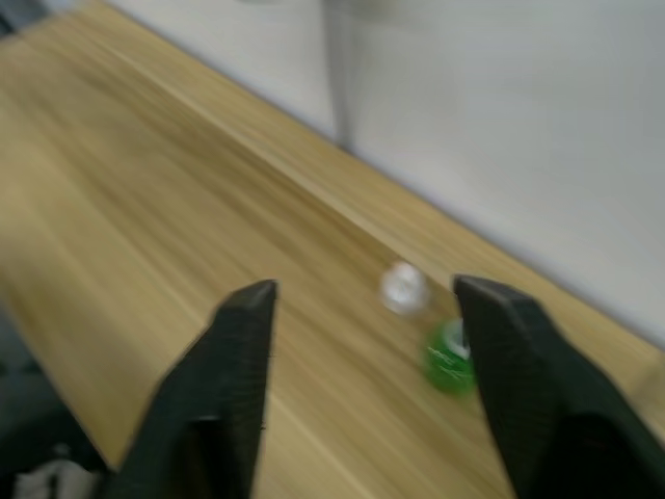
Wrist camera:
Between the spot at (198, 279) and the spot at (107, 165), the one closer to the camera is the spot at (198, 279).
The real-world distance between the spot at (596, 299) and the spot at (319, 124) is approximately 277mm.
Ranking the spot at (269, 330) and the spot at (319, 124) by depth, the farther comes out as the spot at (319, 124).
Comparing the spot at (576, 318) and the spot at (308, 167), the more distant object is the spot at (308, 167).
